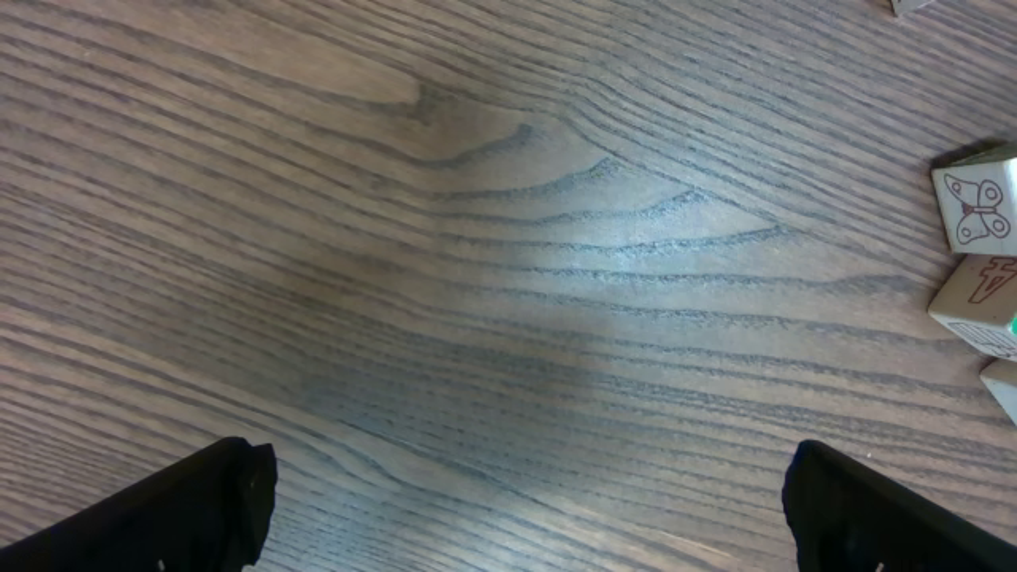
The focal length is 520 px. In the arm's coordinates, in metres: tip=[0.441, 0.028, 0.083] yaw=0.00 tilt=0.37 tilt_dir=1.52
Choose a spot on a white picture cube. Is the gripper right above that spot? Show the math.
White picture cube: pixel (973, 309)
Where the gripper would land: (501, 360)
Offset right in the picture ≈ 0.154 m
Offset up in the picture ≈ 0.022 m
Picture right, in the arm's axes = (cos(yaw), sin(yaw)) = (cos(0.00), sin(0.00)) = (1.000, 0.000)
Picture up, in the arm's axes = (-sin(yaw), cos(yaw)) = (0.000, 1.000)
Move = offset right × picture right + offset up × picture up = 0.154 × (1.000, 0.000) + 0.022 × (0.000, 1.000) = (0.154, 0.022) m
Target = tip + move = (0.441, 0.028) + (0.154, 0.022) = (0.595, 0.050) m
Distance to move = √(0.154² + 0.022²) = 0.156 m
Lined up (within 0.02 m)? 0.156 ≥ 0.02, so no
